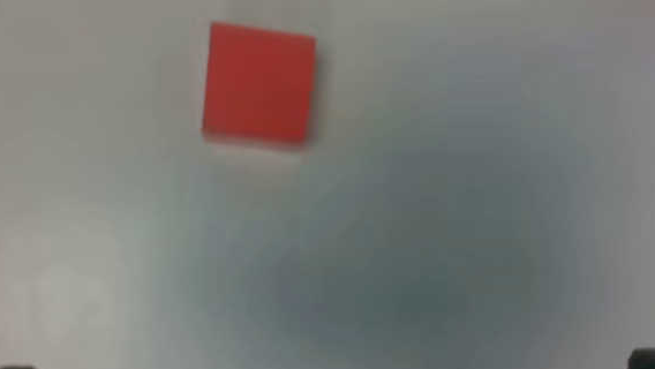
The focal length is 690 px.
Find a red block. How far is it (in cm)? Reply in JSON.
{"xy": [260, 69], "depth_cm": 26.6}
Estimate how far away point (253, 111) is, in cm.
26.6
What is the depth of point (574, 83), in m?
0.321
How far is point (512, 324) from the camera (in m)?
0.317
